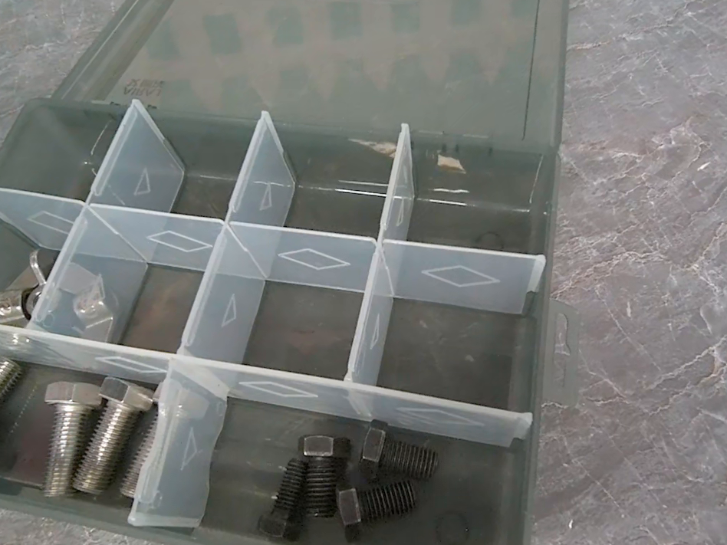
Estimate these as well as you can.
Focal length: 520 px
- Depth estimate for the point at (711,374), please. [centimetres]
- About 23.3cm.
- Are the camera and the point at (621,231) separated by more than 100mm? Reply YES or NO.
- YES.
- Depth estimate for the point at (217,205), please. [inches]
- About 12.8in.
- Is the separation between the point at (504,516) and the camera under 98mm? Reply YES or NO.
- NO.
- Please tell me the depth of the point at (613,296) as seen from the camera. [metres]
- About 0.259m.
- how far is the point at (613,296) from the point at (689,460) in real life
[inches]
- About 3.3in.
